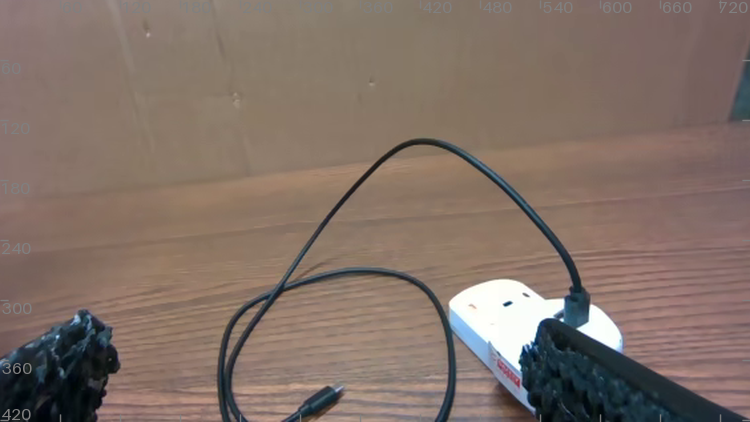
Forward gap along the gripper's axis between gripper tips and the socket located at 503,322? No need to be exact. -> 155mm.
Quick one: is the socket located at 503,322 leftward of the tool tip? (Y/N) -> N.
